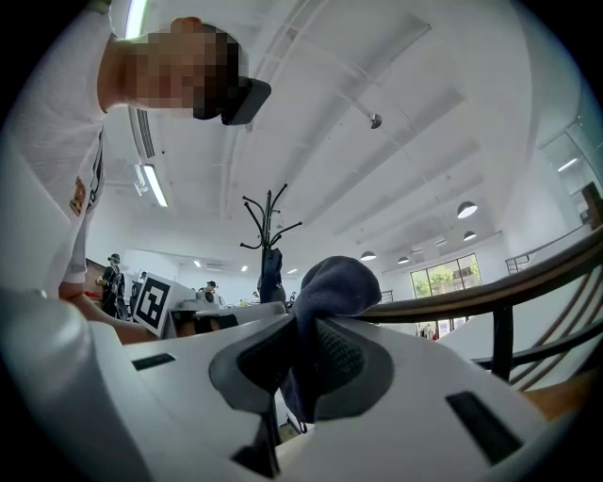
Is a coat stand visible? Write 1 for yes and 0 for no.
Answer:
1
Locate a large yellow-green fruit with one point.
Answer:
Can't see any large yellow-green fruit
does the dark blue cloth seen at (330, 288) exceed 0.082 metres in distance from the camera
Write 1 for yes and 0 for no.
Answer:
1
